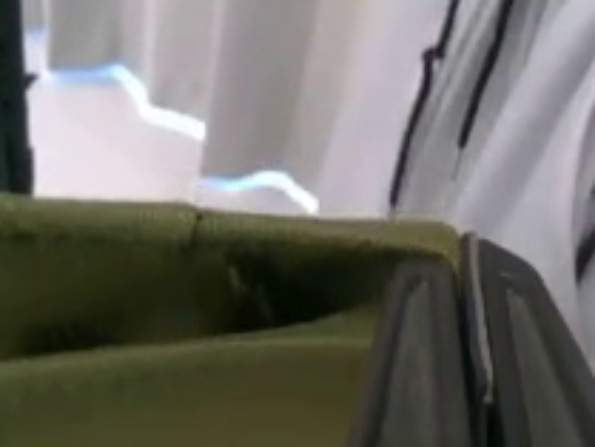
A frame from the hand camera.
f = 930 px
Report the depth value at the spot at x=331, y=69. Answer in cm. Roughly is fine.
Approximately 140 centimeters.

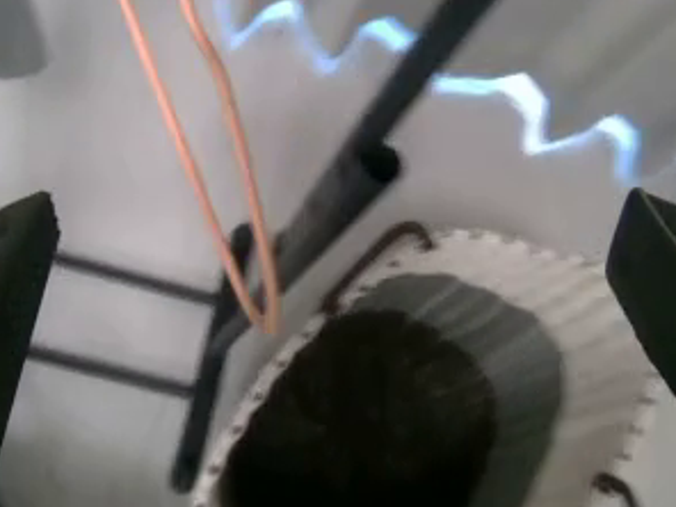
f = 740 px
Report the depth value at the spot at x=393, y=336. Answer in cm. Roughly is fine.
Approximately 108 centimeters.

